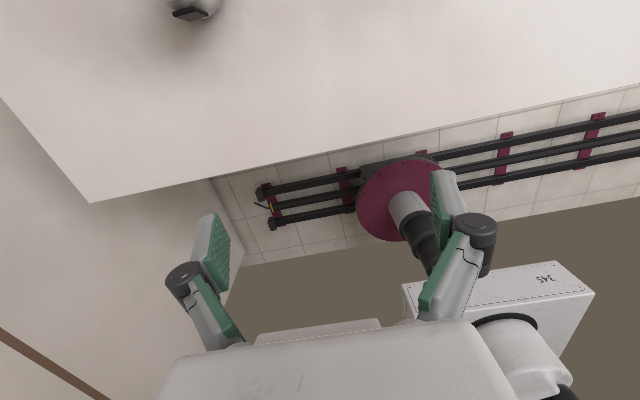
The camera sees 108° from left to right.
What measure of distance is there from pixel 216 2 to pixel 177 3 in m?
0.06

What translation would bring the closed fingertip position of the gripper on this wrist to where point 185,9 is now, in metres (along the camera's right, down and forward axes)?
(-0.149, -0.213, 0.099)

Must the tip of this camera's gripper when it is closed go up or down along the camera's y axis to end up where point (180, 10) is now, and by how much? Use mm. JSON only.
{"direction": "up", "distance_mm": 213}

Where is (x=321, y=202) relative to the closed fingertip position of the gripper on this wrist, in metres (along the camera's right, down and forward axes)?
(0.007, 0.010, 1.293)

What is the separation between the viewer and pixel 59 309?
22.74 inches

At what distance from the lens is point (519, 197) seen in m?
1.46

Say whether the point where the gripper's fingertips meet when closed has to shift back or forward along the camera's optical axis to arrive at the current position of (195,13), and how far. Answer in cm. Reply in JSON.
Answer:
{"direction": "forward", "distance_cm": 10.8}

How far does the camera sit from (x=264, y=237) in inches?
62.23

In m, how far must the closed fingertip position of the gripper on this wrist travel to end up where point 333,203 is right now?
1.30

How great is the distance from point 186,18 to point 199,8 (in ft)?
0.07

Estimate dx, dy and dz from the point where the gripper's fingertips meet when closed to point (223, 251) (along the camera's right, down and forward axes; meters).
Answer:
(-0.060, 0.026, -0.016)

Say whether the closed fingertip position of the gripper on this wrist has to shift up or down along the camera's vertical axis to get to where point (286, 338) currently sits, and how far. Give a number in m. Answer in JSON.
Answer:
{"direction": "down", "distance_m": 0.032}

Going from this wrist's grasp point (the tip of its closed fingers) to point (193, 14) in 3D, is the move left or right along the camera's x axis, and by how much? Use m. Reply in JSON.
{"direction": "left", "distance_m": 0.146}

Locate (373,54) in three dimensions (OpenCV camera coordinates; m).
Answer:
(0.077, -0.210, 0.340)

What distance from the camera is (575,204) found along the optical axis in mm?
1490

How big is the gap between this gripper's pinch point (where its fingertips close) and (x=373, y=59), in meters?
0.29

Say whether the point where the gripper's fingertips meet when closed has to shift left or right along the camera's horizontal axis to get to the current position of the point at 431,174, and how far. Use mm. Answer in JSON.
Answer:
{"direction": "right", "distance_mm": 66}

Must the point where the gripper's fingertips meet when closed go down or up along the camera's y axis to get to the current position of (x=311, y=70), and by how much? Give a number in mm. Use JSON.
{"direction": "up", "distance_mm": 197}

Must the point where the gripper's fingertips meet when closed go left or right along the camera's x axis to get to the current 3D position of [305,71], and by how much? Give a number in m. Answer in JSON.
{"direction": "left", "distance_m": 0.023}
